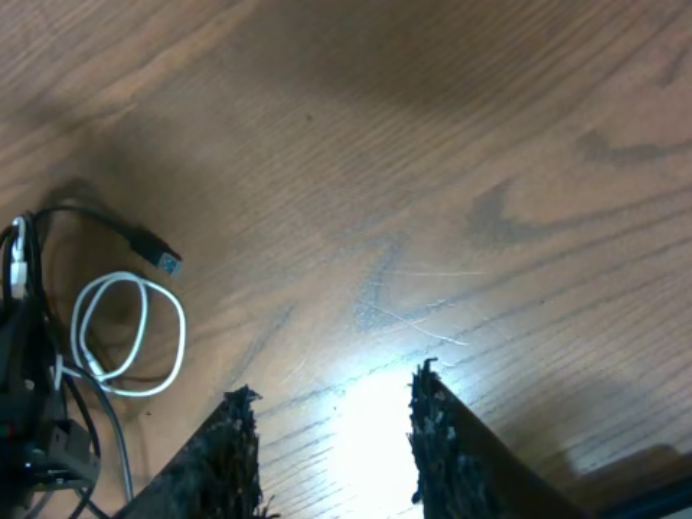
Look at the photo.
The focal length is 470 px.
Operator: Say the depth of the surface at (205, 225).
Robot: 32.5 cm.
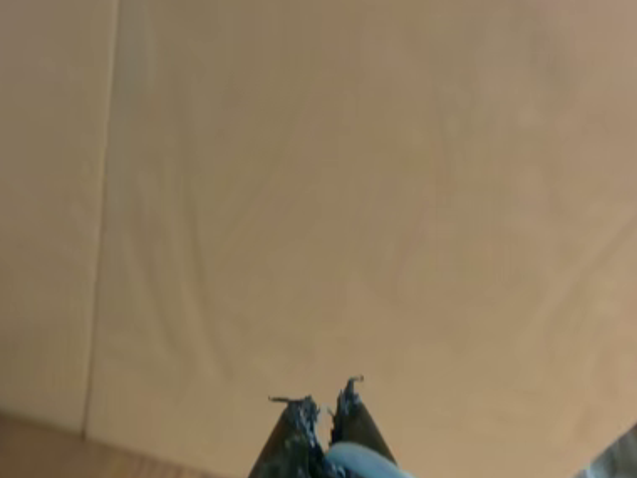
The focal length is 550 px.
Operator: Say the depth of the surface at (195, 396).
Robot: 42.8 cm.
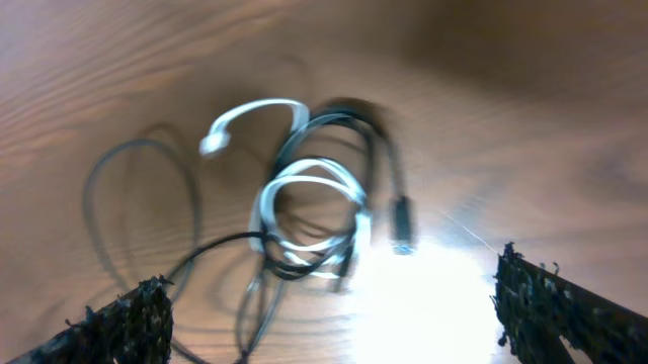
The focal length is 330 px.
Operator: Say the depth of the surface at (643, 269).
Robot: 19.9 cm.
